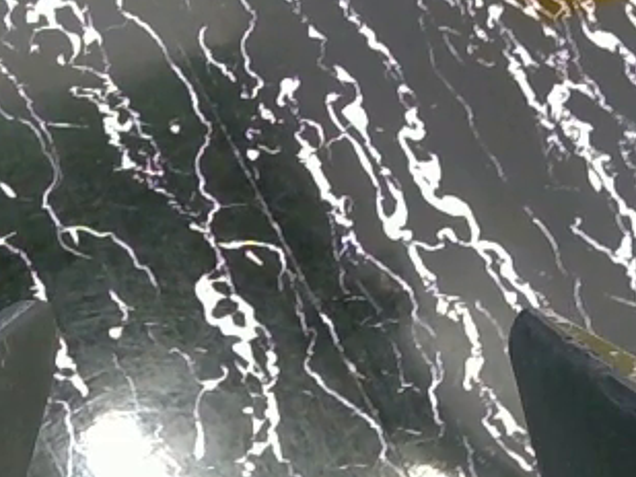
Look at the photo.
Input: What is the distance between the camera and pixel (250, 432)? No need to be exact.
Output: 44 cm.
Input: From this vantage point, how far off is pixel (239, 66)? No need to be exact.
Output: 50 cm.
Input: Work out which of pixel (305, 221) and pixel (75, 334) is closer to the camera.
Output: Pixel (75, 334).
Input: What distance is pixel (217, 212) from the camera at? No need to be exact.
Output: 47 cm.
Input: From the viewpoint of this shot, is pixel (42, 60) under 67 cm away? Write 1 for yes and 0 for no.
Output: 1
